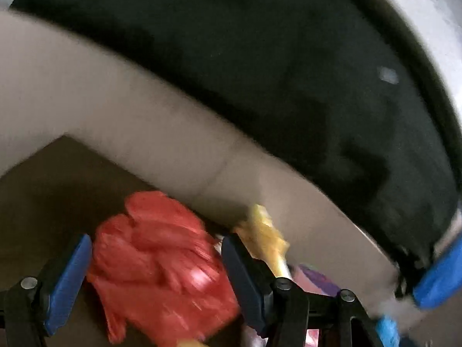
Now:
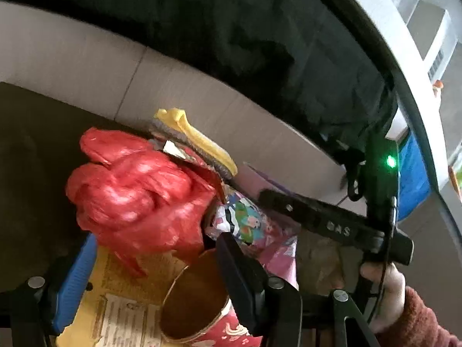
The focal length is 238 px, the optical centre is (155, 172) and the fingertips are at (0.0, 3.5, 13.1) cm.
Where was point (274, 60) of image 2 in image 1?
[372, 173]
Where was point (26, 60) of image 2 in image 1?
[98, 115]
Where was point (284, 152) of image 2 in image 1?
[351, 254]
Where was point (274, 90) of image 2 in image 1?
[362, 201]
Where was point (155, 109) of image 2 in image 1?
[242, 207]
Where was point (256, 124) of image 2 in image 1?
[334, 229]
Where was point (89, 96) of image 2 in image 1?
[168, 175]
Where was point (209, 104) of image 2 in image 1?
[299, 207]
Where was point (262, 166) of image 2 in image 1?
[324, 267]
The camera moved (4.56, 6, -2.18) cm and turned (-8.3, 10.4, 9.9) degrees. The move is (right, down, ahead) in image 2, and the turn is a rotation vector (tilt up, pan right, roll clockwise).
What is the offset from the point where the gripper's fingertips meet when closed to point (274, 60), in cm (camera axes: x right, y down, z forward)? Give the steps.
In image 1: (372, 173)
Lens distortion: too large to triangulate
Estimated depth ~ 20.4 cm
Right of the camera ~ 12.3 cm
Down from the camera ~ -11.6 cm
Offset = (right, down, depth) - fingertips = (12.3, -11.6, 20.4) - (0.0, 3.5, 13.1) = (12.3, -15.1, 7.3) cm
Is that point where the fingertips would close? no
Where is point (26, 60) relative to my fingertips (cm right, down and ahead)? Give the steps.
In image 1: (98, 115)
Lens distortion: too large to triangulate
Estimated depth ~ 23.6 cm
Right of the camera ~ -15.8 cm
Down from the camera ~ -13.6 cm
Offset = (right, down, depth) - fingertips = (-15.8, -13.6, 23.6) - (0.0, 3.5, 13.1) = (-15.8, -17.1, 10.5) cm
Is that point where the fingertips would close? no
